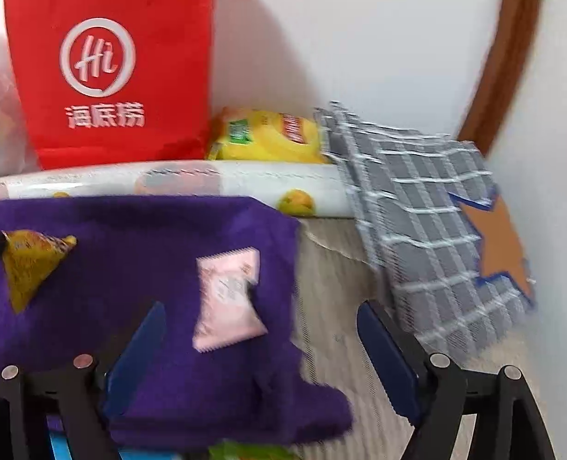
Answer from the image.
Estimate depth: the yellow packet at pixel (30, 261). No need to be exact.
Approximately 16 centimetres
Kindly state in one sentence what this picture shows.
The picture shows a gripper in front of a purple fabric item, a grey checked fabric item and several colourful packages.
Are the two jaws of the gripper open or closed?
Open, with a gap between them.
How far away from the viewer does the pink flat snack packet at pixel (228, 299) sit? No need to be exact.
Approximately 20 centimetres
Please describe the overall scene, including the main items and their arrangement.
A purple fabric item lies on the left with a small pale pink item resting on it, and a grey checked fabric item bearing a star shape leans on the right. Behind them are a red bag with a white logo, a yellow packet and a long white wrapped object, all in front of a pale wall. The black jaws of a gripper with blue inner pads extend into the foreground.
